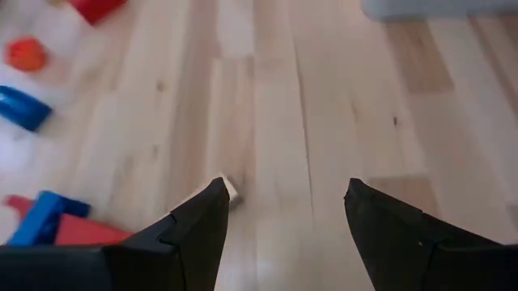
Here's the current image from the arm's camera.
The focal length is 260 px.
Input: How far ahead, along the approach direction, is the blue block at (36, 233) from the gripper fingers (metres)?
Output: The blue block at (36, 233) is 0.060 metres ahead.
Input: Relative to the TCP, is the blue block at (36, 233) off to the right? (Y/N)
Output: N
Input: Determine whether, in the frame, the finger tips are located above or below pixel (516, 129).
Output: The finger tips appear below pixel (516, 129) in the frame.
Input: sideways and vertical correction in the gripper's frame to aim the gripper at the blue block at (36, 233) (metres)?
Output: You'd move 0.175 metres to the left and 0.068 metres down.
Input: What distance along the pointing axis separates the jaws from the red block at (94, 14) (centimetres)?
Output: 27.4 centimetres.
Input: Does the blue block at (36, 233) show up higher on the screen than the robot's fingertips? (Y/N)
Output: N.
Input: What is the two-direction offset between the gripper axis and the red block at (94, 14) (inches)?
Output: The sideways and vertical offset from the gripper's axis to the red block at (94, 14) is 8.9 inches to the left and 4.0 inches up.
